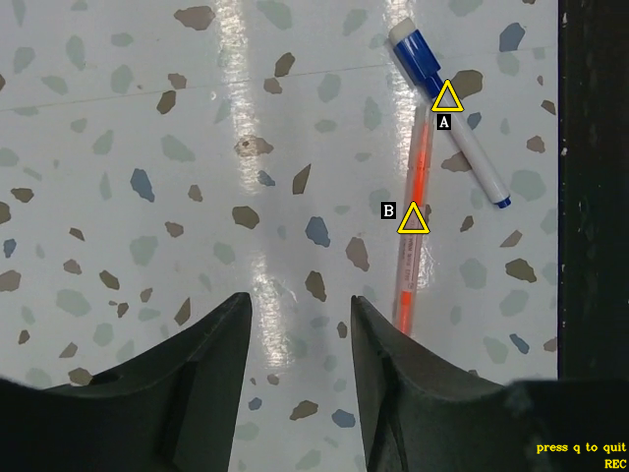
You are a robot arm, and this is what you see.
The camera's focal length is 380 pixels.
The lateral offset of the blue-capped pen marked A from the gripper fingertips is 7.5 cm to the right.
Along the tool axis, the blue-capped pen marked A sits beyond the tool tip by 10.6 cm.
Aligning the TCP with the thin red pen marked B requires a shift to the right.
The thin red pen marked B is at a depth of 21.0 cm.
